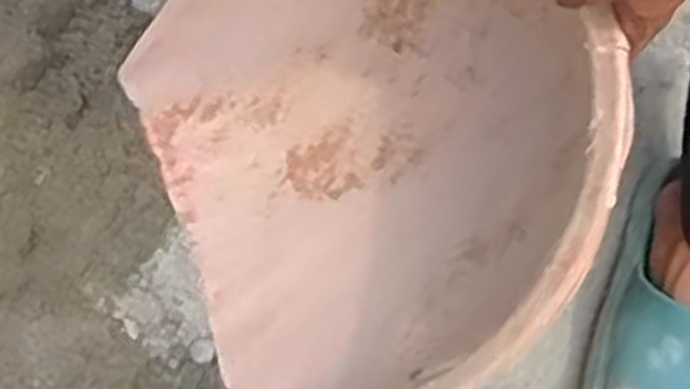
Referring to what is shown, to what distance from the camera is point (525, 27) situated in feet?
2.746

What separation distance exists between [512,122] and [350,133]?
0.479 feet

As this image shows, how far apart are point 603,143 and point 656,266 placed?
0.993 ft

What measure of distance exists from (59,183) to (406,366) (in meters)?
0.345

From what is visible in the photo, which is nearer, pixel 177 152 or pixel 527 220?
pixel 527 220

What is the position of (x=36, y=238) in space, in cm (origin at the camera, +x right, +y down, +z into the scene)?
(-27.2, 3.8, 88.0)

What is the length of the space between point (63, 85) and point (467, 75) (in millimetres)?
366

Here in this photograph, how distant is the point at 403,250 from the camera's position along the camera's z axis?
2.781 feet

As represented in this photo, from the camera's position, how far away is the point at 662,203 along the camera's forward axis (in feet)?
3.083

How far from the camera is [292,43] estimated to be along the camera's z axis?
3.009 ft

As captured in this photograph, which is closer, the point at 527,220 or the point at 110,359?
the point at 527,220

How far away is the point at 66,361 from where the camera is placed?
879mm

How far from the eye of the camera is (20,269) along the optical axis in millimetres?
870

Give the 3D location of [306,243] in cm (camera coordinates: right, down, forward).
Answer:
(-3.4, 4.3, 88.2)

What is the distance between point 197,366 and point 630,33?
45.8cm

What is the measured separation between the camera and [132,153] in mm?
916

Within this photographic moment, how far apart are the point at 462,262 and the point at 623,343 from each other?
18.0cm

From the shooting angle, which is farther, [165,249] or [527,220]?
[165,249]

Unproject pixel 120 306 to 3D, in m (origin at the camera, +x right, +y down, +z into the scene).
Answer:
(-0.204, 0.101, 0.910)

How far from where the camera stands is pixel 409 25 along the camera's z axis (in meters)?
0.884

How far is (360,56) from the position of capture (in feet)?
2.944
